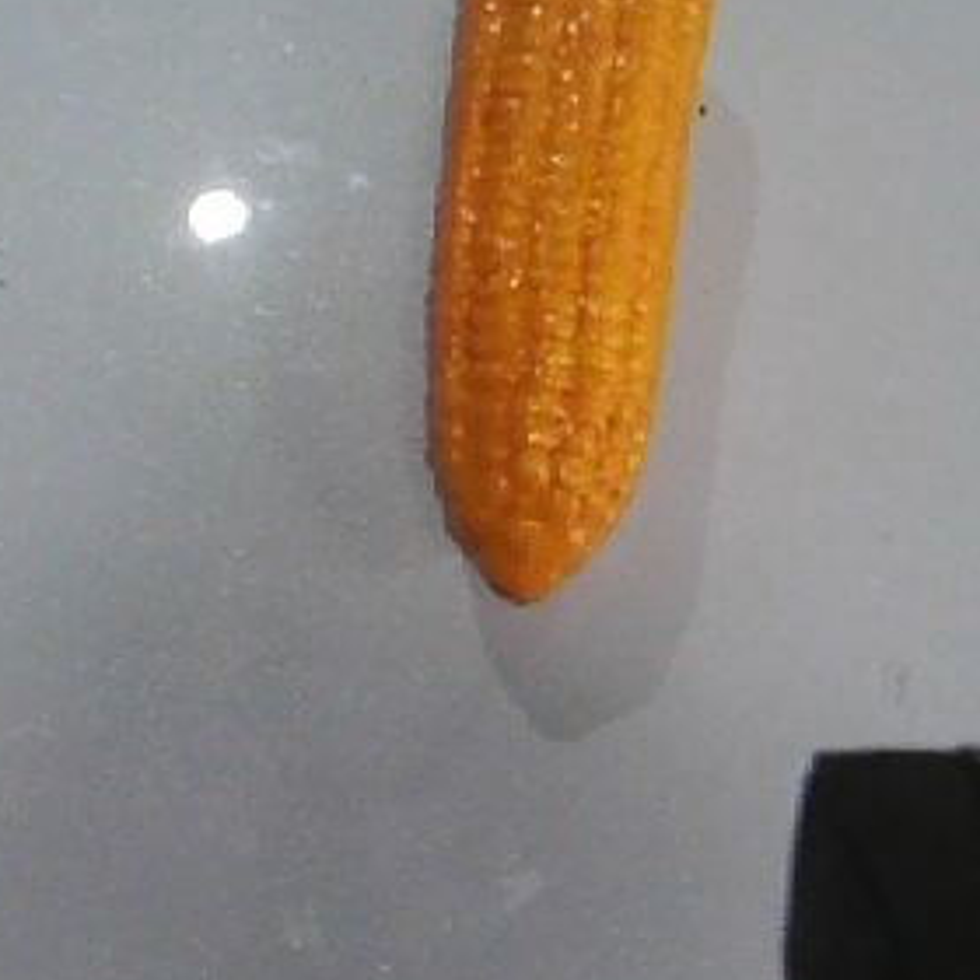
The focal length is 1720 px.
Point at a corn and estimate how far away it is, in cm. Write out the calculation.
Location: (586, 5)
Edge pixels: (440, 215), (672, 249)
Size in the image = sqrt((672 - 440)**2 + (249 - 215)**2) = 234 px
True size ~ 3.9 cm
Depth = focal length * true size / size in the image = 1720 * 3.9 / 234 = 28.7 cm
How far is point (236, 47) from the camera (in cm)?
35.5
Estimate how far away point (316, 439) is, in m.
0.316
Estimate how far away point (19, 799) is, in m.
0.295
